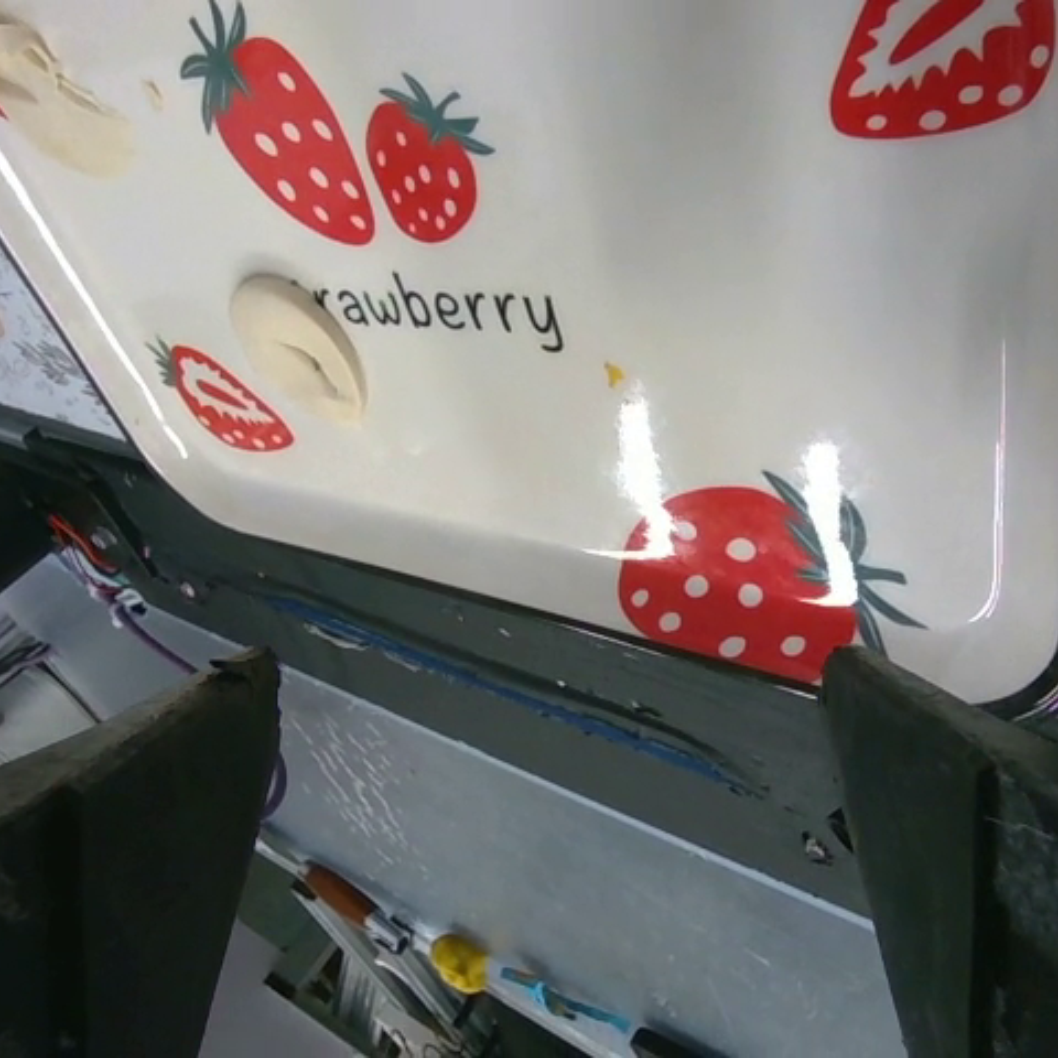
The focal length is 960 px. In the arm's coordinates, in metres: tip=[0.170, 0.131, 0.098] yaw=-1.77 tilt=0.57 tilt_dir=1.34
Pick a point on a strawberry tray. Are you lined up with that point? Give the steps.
Strawberry tray: pixel (596, 307)
Where the gripper would land: (789, 342)
Offset right in the image ≈ -0.047 m
Offset up in the image ≈ -0.009 m (as if seen from straight overhead; perspective puts the point's pixel above the landing spot)
Image right, in the arm's axes = (cos(yaw), sin(yaw)) = (cos(-1.77), sin(-1.77)) = (-0.198, -0.980)
Image up, in the arm's axes = (-sin(yaw), cos(yaw)) = (0.980, -0.198)
Move = offset right * image right + offset up * image up = -0.047 * (-0.198, -0.980) + (-0.009) * (0.980, -0.198) = (0.000, 0.048) m
Goal = tip + move = (0.170, 0.131) + (0.000, 0.048) = (0.170, 0.179) m
Length of the move = sqrt(0.000^2 + 0.048^2) = 0.048 m
Lined up (within 0.02 m)? 0.048 >= 0.02, so no
